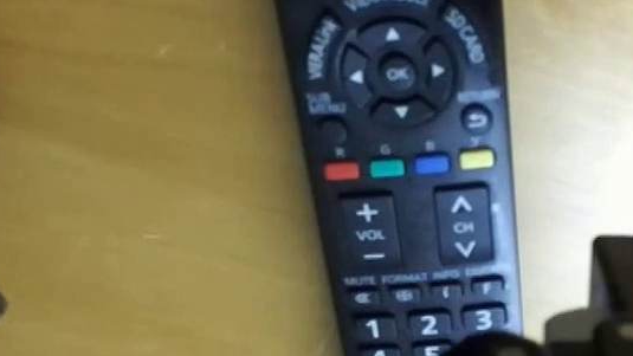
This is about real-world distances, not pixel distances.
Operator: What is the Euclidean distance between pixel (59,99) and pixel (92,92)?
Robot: 0.9 cm
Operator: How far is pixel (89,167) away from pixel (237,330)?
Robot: 6.2 cm
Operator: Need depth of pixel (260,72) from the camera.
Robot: 22.1 cm
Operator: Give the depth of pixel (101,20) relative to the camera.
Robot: 22.1 cm
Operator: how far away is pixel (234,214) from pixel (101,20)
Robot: 5.9 cm
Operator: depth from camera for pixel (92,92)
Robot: 23.0 cm
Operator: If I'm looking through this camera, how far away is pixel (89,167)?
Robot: 24.0 cm
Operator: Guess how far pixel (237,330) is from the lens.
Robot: 25.9 cm
